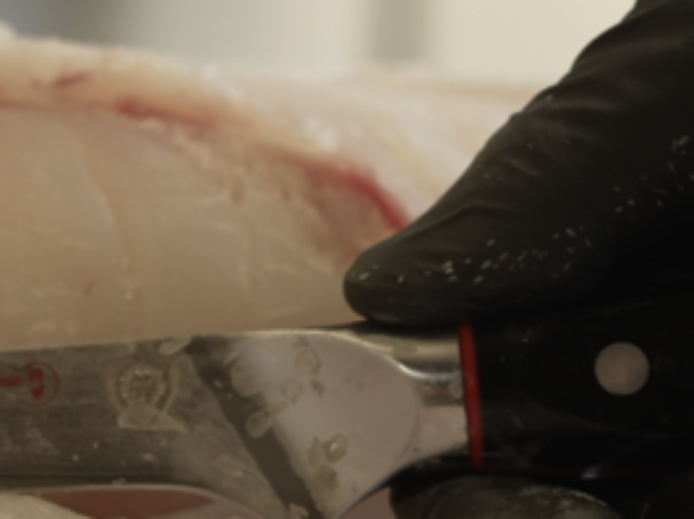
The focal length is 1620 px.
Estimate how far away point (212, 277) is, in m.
0.29
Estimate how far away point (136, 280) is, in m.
0.29
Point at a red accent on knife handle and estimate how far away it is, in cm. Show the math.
Location: (470, 397)
Edges: (465, 324), (478, 470)
Size in the image = √((478 - 465)² + (470 - 324)²) = 147 px
Real size ≈ 2.2 cm
Depth = focal length · real size / size in the image = 1620 · 2.2 / 147 = 24.2 cm
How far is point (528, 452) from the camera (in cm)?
24.6
